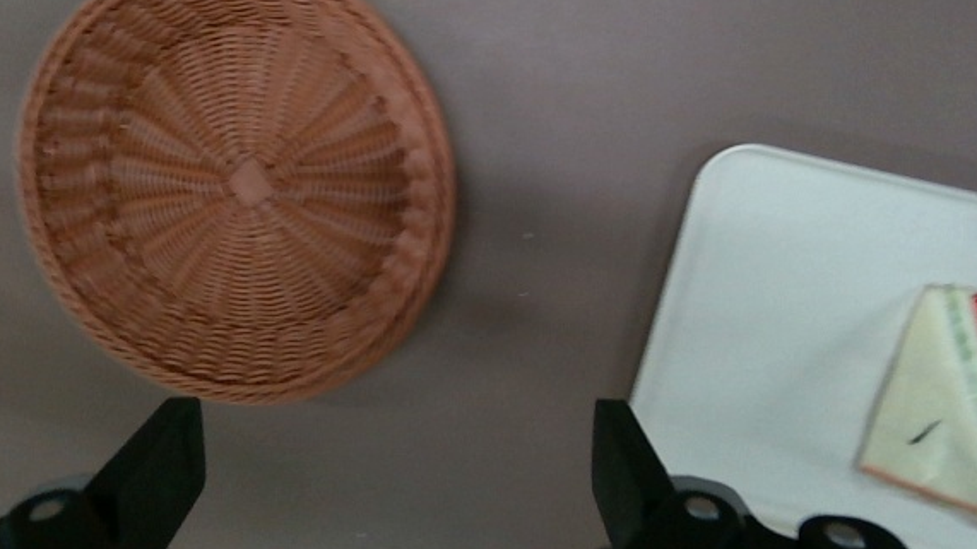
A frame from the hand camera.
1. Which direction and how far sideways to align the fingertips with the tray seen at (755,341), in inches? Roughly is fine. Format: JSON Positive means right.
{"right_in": 9}
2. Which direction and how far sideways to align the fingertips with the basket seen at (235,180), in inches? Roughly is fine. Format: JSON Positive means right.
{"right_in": -5}
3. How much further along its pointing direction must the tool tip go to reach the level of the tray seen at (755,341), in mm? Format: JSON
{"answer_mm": 284}
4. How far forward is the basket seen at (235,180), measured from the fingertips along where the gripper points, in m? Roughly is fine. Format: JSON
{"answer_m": 0.31}
